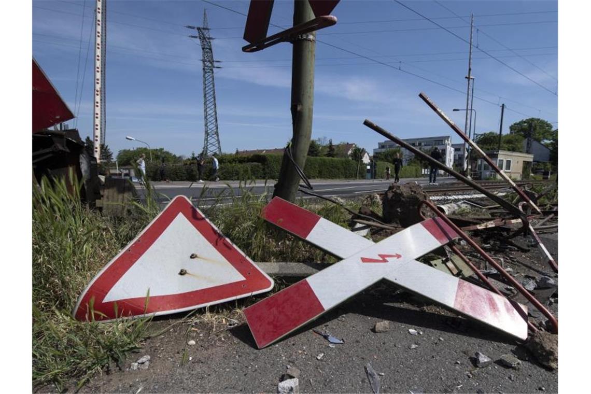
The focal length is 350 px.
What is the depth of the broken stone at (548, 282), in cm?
329.1
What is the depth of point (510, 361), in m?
1.95
